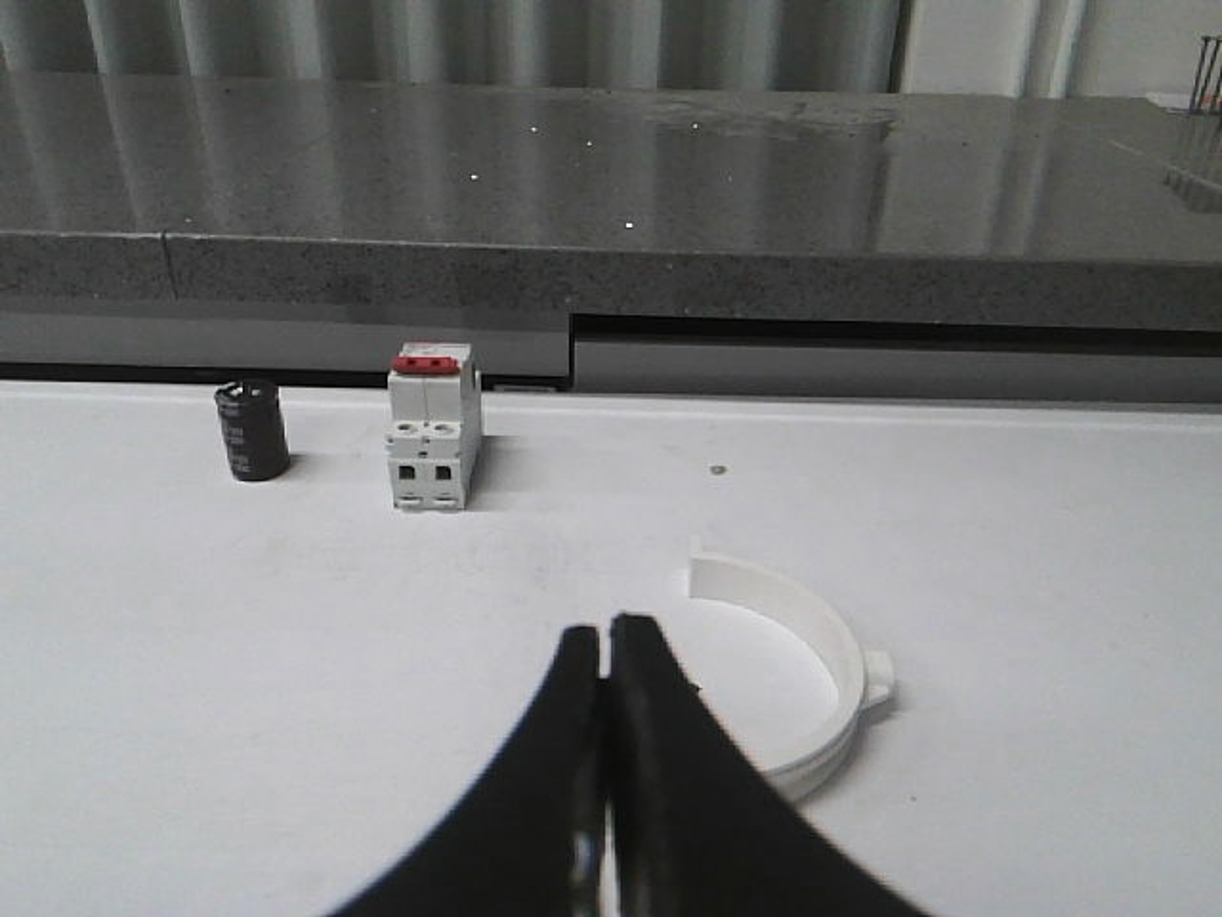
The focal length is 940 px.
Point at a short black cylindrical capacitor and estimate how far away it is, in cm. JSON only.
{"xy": [249, 402], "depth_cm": 47.1}
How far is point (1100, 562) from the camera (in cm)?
44.0
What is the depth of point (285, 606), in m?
0.40
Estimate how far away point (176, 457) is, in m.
0.51
